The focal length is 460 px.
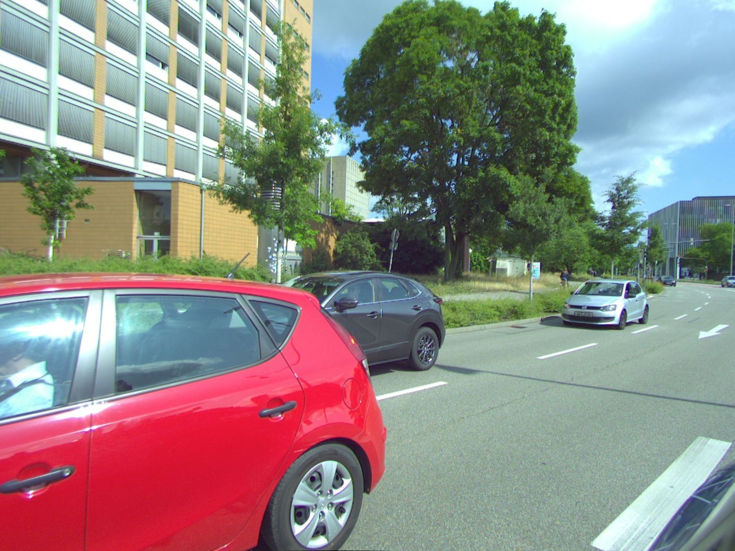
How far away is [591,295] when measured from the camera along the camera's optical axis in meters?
14.2

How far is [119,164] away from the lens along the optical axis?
3126 cm

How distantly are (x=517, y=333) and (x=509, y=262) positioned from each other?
33.3 m

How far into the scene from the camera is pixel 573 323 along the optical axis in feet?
48.4

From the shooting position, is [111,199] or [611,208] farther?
[611,208]

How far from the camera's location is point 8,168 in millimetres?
27106

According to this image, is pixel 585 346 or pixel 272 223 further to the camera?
pixel 585 346

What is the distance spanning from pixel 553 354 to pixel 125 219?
19.9 meters

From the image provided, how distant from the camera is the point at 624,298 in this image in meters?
14.0

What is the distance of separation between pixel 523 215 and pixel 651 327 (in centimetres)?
541

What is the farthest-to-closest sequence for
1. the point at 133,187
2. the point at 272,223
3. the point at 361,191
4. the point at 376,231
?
the point at 376,231, the point at 361,191, the point at 133,187, the point at 272,223

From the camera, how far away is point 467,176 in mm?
25491

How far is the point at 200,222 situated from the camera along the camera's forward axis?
72.0ft

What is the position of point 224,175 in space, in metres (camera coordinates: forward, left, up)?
(8.60, 2.75, 1.86)

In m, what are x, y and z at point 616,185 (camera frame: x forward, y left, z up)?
(26.35, -13.87, 4.87)

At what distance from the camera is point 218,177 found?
28.5 feet

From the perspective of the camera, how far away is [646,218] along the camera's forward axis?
83.5ft

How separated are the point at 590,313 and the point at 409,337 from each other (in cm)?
907

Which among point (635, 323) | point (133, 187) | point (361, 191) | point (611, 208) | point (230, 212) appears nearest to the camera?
point (230, 212)

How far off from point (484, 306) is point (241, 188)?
8659 millimetres

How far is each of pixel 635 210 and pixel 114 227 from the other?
27328mm

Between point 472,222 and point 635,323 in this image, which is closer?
point 635,323

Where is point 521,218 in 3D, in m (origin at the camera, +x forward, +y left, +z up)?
(16.99, -5.58, 2.01)
